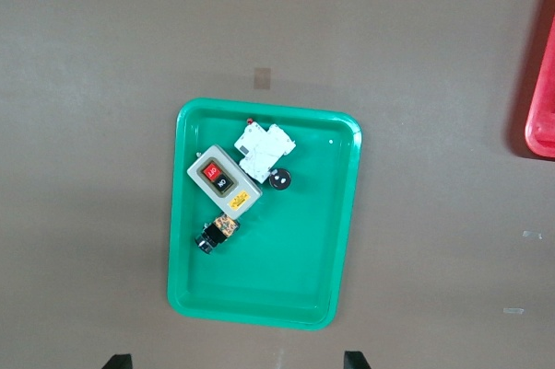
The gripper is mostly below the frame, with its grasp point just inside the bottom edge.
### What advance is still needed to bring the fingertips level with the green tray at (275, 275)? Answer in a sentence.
The approach-axis offset between the TCP and the green tray at (275, 275) is 40.5 cm.

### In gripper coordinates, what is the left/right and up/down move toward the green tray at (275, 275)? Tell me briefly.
Move the gripper 2.9 cm right and 5.5 cm down.

